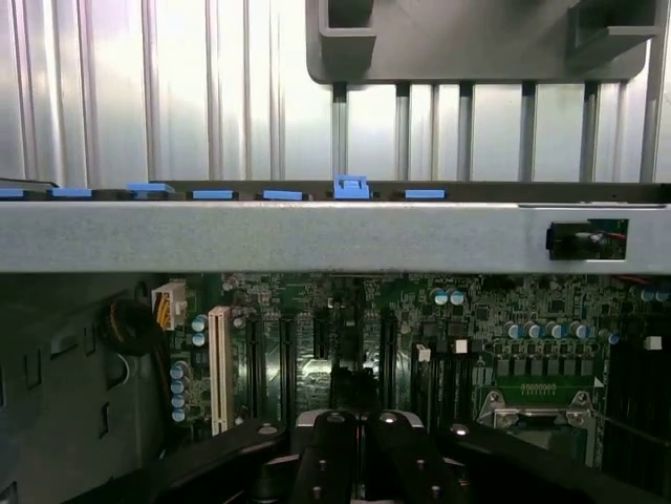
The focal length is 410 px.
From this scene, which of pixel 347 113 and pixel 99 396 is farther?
pixel 347 113

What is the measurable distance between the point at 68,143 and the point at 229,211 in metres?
0.228

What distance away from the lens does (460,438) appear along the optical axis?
9.8cm

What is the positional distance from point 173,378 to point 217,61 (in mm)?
198

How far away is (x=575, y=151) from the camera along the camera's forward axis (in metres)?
0.262

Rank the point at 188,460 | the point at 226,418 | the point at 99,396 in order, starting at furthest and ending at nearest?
1. the point at 226,418
2. the point at 99,396
3. the point at 188,460

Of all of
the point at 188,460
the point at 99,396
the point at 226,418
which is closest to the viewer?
the point at 188,460

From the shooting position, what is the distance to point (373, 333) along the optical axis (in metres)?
0.253

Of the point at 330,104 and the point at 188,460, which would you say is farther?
the point at 330,104

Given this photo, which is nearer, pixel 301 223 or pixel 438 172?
pixel 301 223

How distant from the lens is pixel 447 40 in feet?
0.823

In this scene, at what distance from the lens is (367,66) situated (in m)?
0.249

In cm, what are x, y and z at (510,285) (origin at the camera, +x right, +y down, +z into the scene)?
(10.6, 1.7, 24.9)

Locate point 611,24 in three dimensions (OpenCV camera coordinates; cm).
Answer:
(15.9, -13.3, 23.4)

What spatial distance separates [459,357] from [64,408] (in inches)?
8.05

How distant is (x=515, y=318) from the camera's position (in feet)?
0.830

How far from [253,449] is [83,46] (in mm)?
276

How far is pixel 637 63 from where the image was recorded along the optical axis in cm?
25.2

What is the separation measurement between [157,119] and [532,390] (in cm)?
29.1

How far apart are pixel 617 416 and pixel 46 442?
1.010 feet

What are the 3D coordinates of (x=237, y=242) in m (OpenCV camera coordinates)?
(-0.023, -0.003, 0.097)

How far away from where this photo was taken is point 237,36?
0.255m

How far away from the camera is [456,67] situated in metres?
0.253
